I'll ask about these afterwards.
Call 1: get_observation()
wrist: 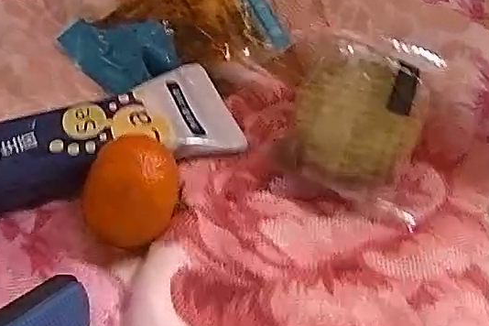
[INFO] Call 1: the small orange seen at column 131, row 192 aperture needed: 3.3 cm
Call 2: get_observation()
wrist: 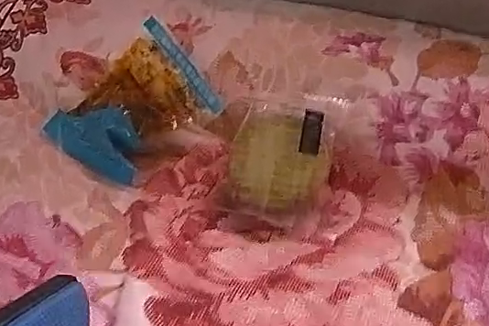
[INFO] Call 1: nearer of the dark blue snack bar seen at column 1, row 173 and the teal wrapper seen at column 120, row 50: The dark blue snack bar
